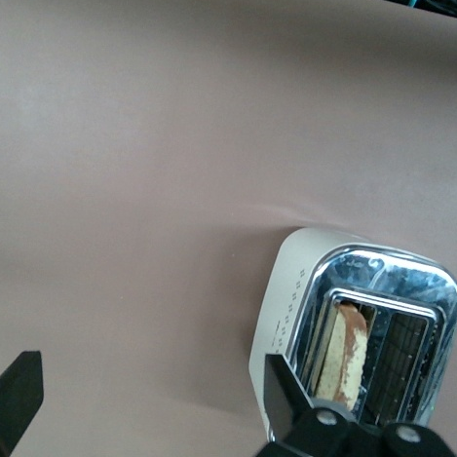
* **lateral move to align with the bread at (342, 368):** Right: 162 mm.
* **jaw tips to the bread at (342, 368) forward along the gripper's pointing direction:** 174 mm.
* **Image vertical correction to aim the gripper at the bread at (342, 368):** Down.
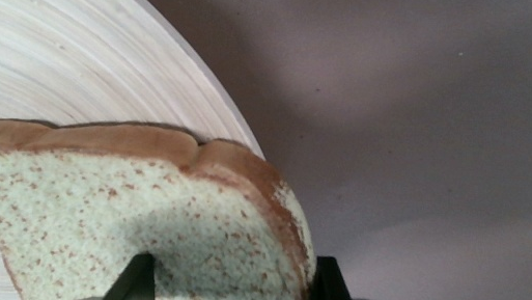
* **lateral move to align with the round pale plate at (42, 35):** Left: 64 mm.
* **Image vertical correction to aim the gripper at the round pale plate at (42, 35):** Up.
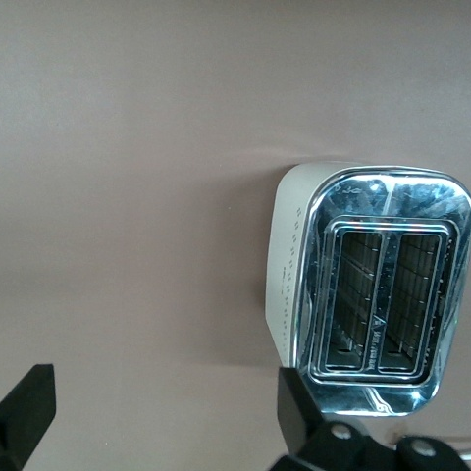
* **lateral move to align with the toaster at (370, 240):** Right: 179 mm.
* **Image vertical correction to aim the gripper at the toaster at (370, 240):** Up.
